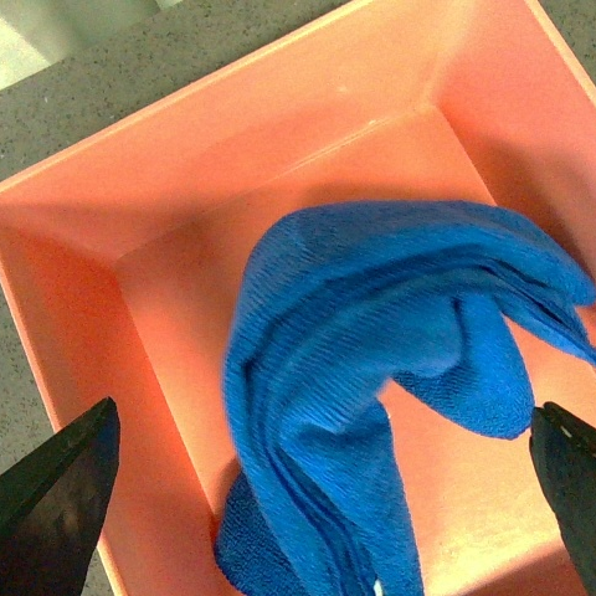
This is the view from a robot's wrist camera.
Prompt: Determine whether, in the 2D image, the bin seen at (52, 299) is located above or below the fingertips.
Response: above

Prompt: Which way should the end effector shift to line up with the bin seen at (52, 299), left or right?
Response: left

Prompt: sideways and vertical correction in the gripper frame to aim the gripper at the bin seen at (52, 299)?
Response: left: 4.5 inches; down: 1.8 inches

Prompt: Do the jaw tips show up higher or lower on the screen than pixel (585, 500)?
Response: higher

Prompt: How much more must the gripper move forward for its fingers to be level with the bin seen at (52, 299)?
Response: approximately 5.0 inches

